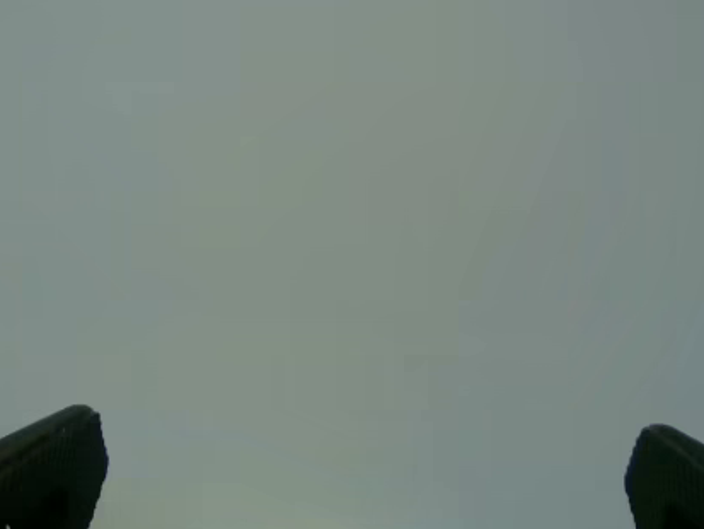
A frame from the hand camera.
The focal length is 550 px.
the depth at the spot at pixel x=645, y=108 in cm? A rough figure will do. Don't use digits. Thirty-eight centimetres.
How far from the camera would you say the spot at pixel x=634, y=238 is in cm? A rough figure will do. Don't use digits. Thirty-nine centimetres.
If I'm looking through this camera, how far away is the spot at pixel x=577, y=263 in cm? A rough figure will do. Don't use digits. Forty centimetres.
What distance is the spot at pixel x=28, y=333 from the camera at in cm? A rough figure will do. Don't use digits. Forty centimetres.
How far does the camera sit from the spot at pixel x=19, y=41 in cm? A rough figure will do. Don't use digits. Thirty-five centimetres.
What's the distance from my viewpoint to the spot at pixel x=508, y=234 in cm? A rough figure will do. Don't use digits. Thirty-nine centimetres.
please estimate depth for the spot at pixel x=474, y=147
In cm, please. A rough figure will do. Don't use digits. Thirty-eight centimetres.
